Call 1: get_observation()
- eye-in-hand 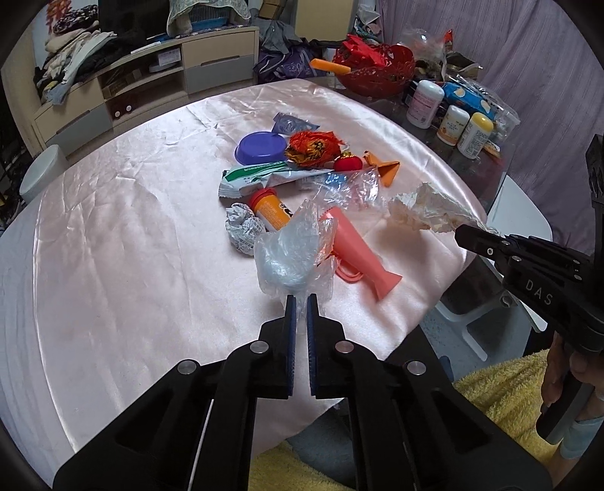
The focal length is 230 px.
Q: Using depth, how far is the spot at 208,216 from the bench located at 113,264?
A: Approximately 4.8 inches.
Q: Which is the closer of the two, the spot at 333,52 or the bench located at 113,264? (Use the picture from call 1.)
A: The bench located at 113,264.
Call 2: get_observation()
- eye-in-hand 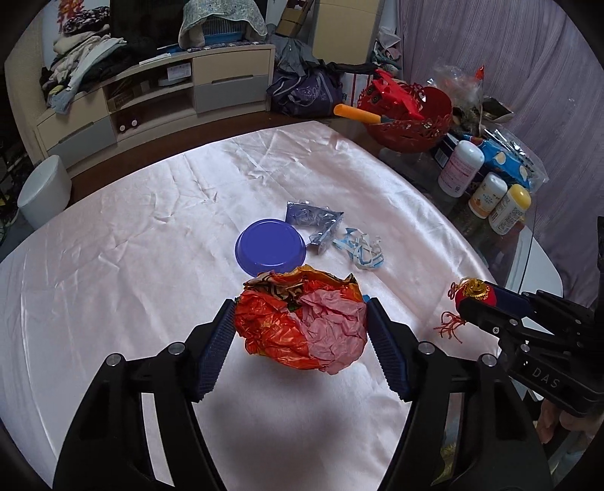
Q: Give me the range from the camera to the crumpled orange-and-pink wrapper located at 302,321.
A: Approximately 3.9 inches.
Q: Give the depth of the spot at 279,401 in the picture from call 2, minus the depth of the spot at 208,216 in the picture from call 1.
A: -2.7 inches.
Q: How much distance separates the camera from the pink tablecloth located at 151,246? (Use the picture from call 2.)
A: Approximately 9.2 inches.
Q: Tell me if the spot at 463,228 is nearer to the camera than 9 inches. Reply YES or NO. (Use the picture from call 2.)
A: NO.
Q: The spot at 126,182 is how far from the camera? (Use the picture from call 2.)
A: Approximately 11.4 inches.
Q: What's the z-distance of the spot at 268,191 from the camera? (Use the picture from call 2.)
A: Approximately 12.1 inches.
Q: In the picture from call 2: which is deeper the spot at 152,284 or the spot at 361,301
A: The spot at 152,284.
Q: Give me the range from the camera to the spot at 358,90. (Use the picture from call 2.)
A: Approximately 53.4 inches.
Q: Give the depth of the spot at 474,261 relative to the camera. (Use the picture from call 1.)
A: Approximately 24.0 inches.
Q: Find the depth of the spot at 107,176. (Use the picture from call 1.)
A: Approximately 10.0 inches.
